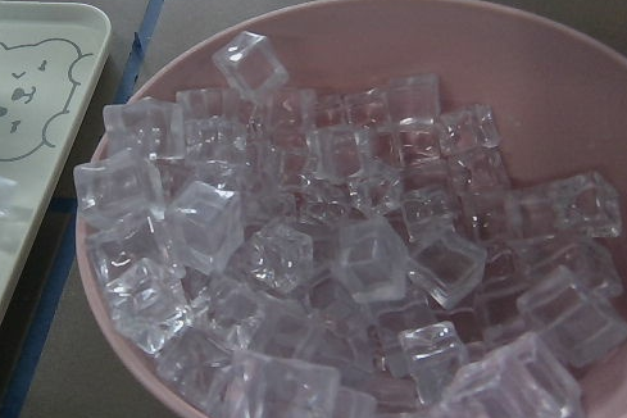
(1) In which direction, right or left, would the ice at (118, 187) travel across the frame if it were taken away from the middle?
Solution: left
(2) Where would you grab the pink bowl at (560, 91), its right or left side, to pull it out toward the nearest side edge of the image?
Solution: right
